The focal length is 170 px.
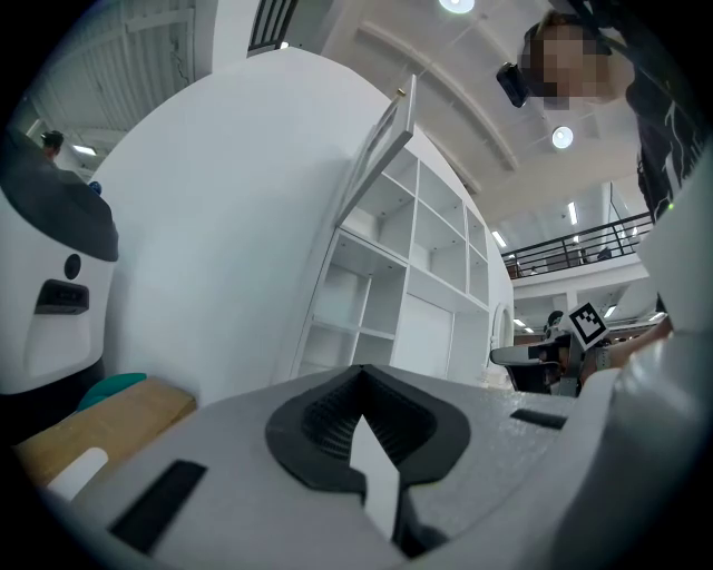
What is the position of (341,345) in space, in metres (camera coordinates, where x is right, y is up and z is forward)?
(-0.062, -0.254, 0.661)

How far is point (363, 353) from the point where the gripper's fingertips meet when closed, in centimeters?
53.4

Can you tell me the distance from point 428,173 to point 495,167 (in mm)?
5924

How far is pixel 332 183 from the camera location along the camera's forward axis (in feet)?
2.487

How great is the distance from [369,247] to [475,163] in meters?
6.342

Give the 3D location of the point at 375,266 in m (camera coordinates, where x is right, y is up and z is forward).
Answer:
(0.071, 0.063, 0.615)

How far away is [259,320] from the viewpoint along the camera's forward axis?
20.77 inches

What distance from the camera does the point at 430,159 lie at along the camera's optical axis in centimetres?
131.7

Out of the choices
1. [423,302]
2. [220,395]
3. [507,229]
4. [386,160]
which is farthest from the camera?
[507,229]

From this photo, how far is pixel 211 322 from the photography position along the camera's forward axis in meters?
0.454

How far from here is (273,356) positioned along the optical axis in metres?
0.525

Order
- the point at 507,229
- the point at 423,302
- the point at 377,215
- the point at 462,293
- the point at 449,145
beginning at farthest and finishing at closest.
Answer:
the point at 507,229 > the point at 449,145 > the point at 423,302 > the point at 377,215 > the point at 462,293

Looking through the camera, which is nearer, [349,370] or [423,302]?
[349,370]

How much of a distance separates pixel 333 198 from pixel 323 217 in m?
0.125

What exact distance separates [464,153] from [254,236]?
6254 mm

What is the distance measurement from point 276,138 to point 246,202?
43.2cm

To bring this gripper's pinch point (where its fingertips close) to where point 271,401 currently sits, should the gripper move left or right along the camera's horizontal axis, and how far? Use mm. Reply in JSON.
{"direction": "left", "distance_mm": 47}

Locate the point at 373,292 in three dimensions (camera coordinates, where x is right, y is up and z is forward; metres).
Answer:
(0.071, -0.035, 0.694)

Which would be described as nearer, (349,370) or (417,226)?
(349,370)

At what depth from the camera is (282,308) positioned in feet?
1.869

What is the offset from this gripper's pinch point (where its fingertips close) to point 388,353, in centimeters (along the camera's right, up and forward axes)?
(8.9, -16.2, 38.1)

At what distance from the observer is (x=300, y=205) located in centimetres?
66.6

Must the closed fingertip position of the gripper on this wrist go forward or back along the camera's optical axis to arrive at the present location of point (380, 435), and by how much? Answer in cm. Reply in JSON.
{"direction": "back", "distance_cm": 2.8}

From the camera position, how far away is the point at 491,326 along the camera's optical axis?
4.638ft

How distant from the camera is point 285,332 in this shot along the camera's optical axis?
56.1 centimetres

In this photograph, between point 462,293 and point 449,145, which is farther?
point 449,145

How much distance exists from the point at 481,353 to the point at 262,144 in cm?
161.9
